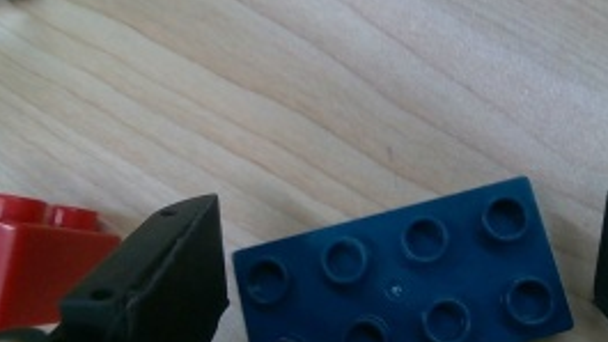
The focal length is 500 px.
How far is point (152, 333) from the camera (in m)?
0.062
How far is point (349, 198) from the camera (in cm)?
11.3
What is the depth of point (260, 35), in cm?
12.1
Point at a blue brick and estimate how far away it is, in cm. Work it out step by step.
Location: (398, 292)
Opposite edges: (248, 331), (550, 252)
Span in the image = sqrt((550 - 248)^2 + (331 - 252)^2) = 312 px
Real span: about 6.1 cm
Distance = focal length * real span / span in the image = 500 * 6.1 / 312 = 9.8 cm
